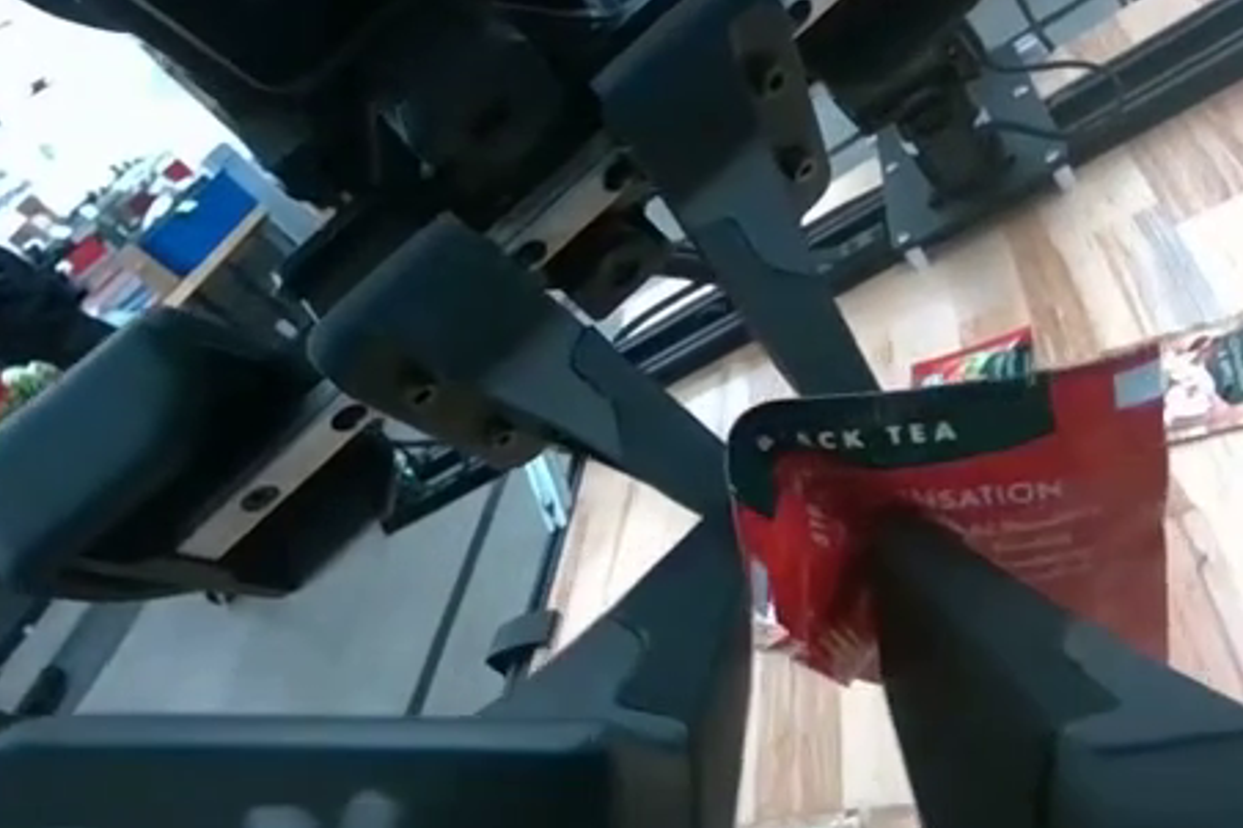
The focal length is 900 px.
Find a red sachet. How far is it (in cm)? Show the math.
Location: (1027, 460)
Opposite edges: (737, 531), (1162, 501)
Span in pixels = √((1162 − 737)² + (531 − 501)²) = 426 px
Real span ≈ 4.5 cm
Depth = focal length × real span / span in pixels = 900 × 4.5 / 426 = 9.5 cm
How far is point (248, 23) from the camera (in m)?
0.112
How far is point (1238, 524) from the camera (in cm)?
34.7
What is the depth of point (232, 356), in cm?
13.6
